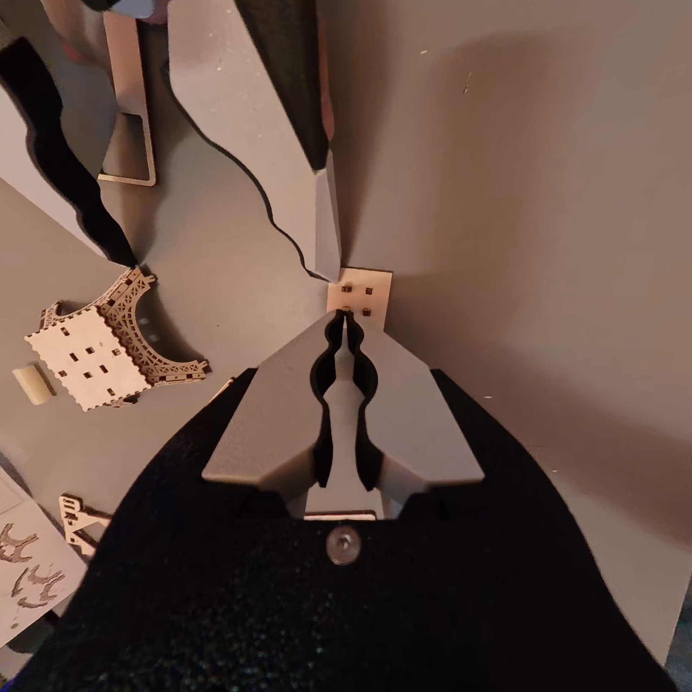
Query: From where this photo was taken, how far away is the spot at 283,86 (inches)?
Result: ~2.7 inches
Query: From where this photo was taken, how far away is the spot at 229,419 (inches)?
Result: ~3.1 inches
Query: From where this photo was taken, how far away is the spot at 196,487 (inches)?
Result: ~2.5 inches
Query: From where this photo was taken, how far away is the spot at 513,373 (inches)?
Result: ~6.5 inches
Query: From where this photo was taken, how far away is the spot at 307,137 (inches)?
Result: ~3.0 inches
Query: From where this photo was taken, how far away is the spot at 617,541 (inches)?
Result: ~8.0 inches
